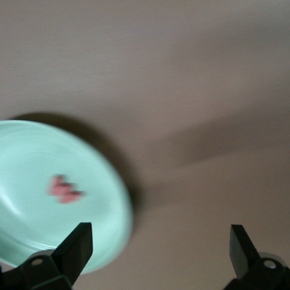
What does the arm have to do, in the gripper's frame, to bring its fingertips to the green plate seen at x=17, y=175? Answer in millimetres. Number only. Positive means right and down and forward.
(-173, -21, 104)
